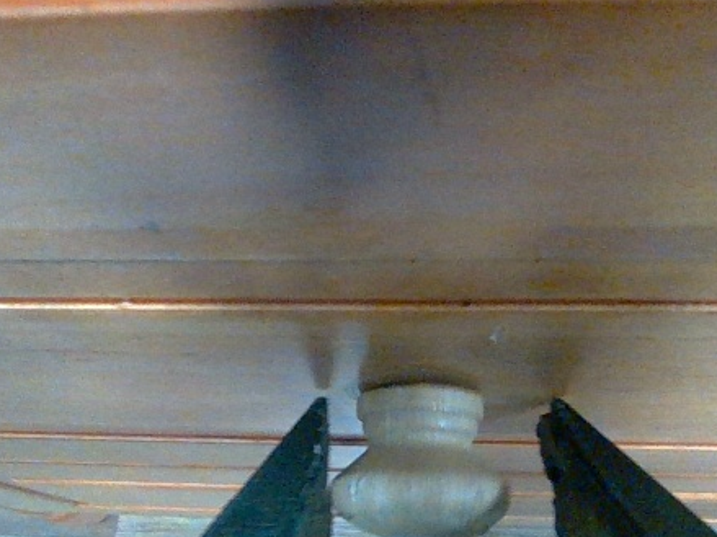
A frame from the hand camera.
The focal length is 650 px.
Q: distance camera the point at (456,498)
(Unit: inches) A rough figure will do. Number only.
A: 3
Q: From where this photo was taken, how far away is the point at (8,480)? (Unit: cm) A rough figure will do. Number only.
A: 21
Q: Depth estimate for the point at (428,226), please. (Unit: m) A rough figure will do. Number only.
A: 0.06
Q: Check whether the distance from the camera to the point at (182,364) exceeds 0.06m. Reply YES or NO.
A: YES.
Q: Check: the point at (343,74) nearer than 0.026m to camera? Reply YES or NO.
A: NO.
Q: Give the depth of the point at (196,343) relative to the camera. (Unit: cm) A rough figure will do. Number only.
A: 8
